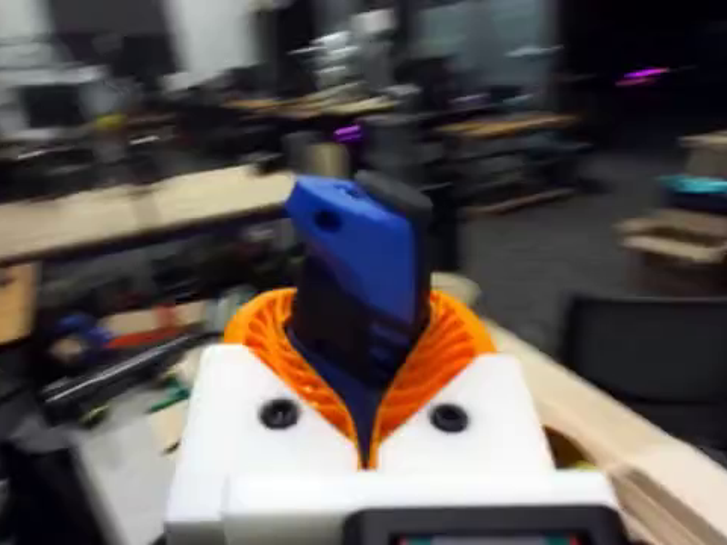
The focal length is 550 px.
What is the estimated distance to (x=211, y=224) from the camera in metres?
2.34

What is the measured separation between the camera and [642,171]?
5071 mm

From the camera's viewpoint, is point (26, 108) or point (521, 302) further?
point (26, 108)

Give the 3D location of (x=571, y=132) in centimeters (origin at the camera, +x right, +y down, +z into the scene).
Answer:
(176.5, -119.2, 472.0)

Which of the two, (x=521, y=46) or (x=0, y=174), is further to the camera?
(x=521, y=46)

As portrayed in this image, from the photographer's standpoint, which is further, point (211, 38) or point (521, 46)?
point (211, 38)

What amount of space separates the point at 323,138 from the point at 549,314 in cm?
311.7

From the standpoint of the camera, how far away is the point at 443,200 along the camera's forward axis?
2.08 metres

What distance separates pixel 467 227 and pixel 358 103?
5.406 ft

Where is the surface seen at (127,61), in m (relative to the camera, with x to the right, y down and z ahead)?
(-2.177, -1.956, 5.041)

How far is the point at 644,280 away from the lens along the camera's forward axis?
2971 millimetres

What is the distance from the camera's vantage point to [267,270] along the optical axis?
2.75 m

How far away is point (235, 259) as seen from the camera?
2.77 m

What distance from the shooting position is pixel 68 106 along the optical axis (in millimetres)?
4733

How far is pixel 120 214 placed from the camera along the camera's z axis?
8.012 ft

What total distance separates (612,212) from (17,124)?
480.7 cm

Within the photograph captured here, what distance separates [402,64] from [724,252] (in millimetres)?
2715

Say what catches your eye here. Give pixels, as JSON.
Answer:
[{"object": "screwdriver", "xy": [358, 280]}]
